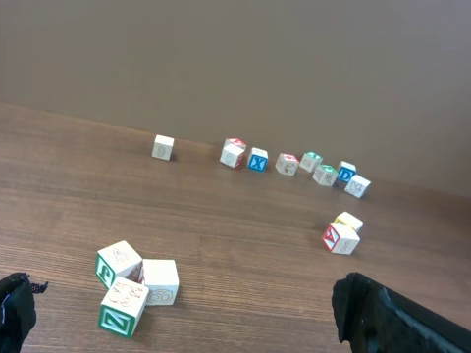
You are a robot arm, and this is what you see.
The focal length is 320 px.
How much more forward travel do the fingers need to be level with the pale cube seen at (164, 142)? Approx. 0.419 meters
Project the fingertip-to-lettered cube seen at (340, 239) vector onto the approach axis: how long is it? Approx. 0.263 meters
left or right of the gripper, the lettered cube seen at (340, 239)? Right
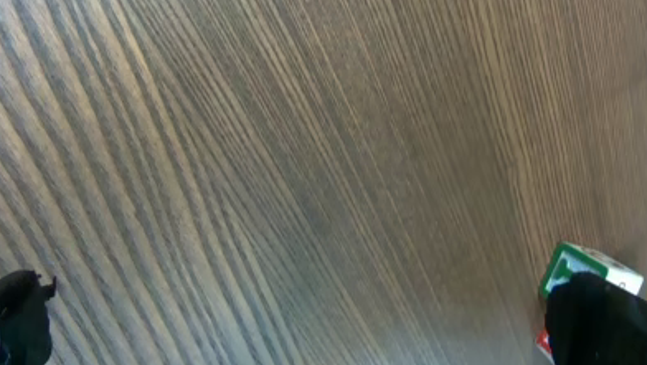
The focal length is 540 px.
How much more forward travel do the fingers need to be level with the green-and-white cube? Approx. 0.137 meters
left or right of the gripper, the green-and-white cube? Right
